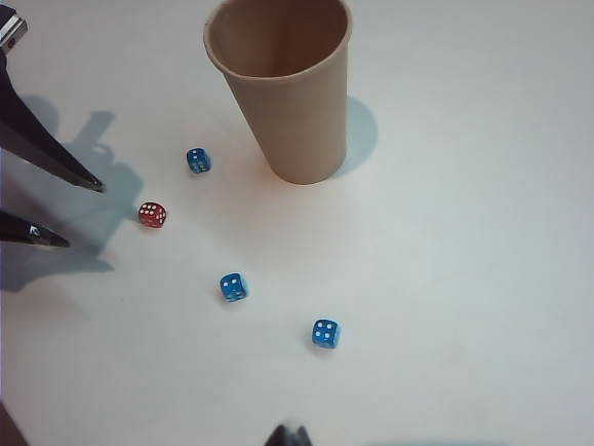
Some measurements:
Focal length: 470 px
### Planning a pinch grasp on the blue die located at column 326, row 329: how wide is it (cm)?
1.3 centimeters

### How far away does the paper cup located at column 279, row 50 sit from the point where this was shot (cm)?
27.4 centimeters

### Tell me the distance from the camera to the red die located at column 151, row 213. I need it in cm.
28.6 centimeters

